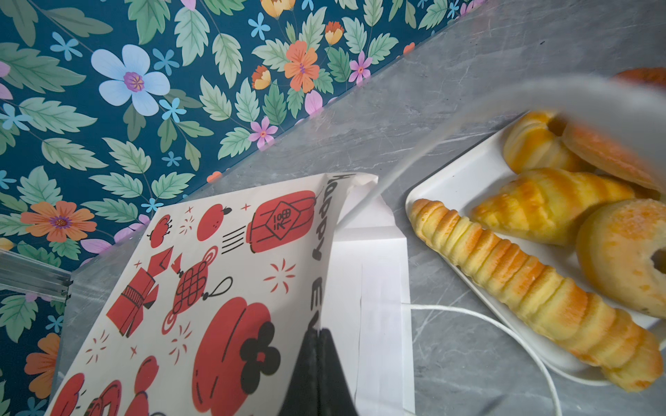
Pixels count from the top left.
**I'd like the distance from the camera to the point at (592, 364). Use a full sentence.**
Seen from the camera, the point at (592, 364) lies at a depth of 17.4 centimeters.

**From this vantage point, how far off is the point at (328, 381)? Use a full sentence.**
The distance between the lens and the point at (328, 381) is 6.7 centimeters.

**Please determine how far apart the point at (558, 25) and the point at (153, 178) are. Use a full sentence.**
The estimated distance from the point at (153, 178) to the point at (558, 25) is 76.3 centimeters.

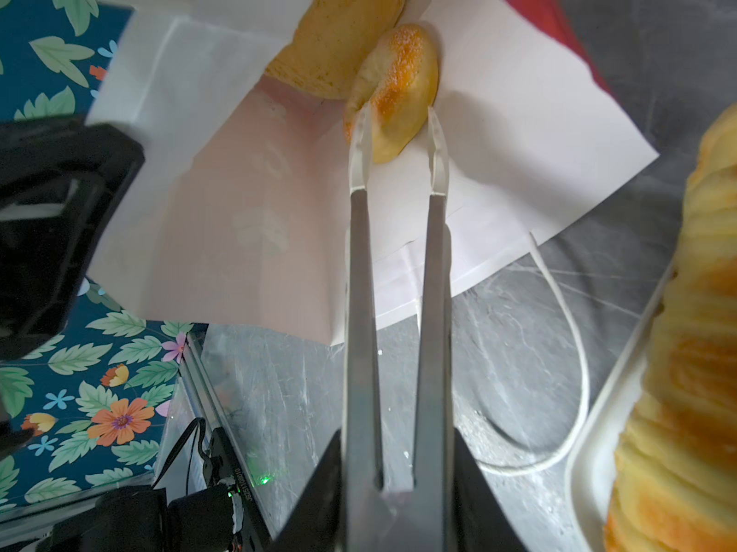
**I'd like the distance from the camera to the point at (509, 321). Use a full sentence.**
Seen from the camera, the point at (509, 321) lies at a depth of 17.7 centimeters.

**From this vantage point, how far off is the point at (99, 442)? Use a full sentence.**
The distance between the lens and the point at (99, 442) is 59.1 centimeters.

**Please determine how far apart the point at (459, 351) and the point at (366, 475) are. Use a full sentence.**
The estimated distance from the point at (366, 475) to the point at (459, 351) is 14.4 centimeters.

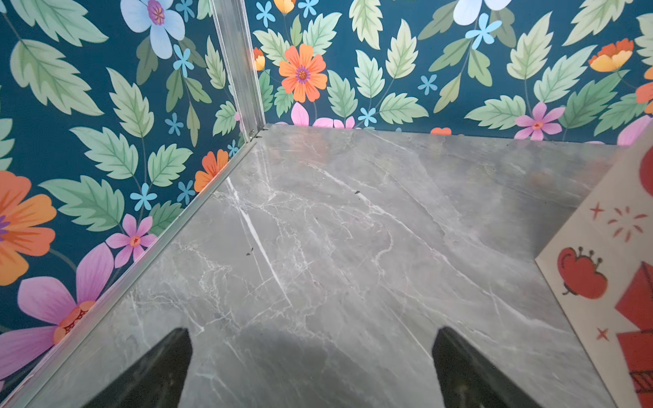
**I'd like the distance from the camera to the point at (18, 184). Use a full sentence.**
Seen from the camera, the point at (18, 184) lies at a depth of 19.3 centimeters.

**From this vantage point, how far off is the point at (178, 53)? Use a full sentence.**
The distance between the lens and the point at (178, 53) is 32.7 centimeters.

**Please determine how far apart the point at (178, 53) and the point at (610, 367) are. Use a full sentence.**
The estimated distance from the point at (610, 367) to the point at (178, 53) is 49.6 centimeters.

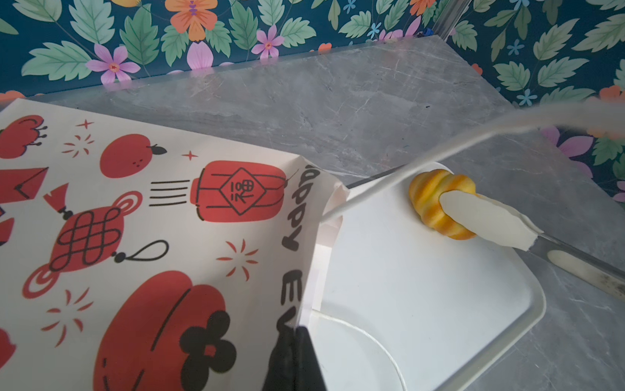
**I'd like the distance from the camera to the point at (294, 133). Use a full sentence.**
Seen from the camera, the point at (294, 133) lies at a depth of 37.5 centimeters.

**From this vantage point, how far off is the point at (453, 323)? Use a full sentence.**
The distance between the lens and the point at (453, 323) is 29.0 centimeters.

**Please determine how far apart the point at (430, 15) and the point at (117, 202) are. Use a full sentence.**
The estimated distance from the point at (117, 202) to the point at (430, 15) is 73.3 centimeters.

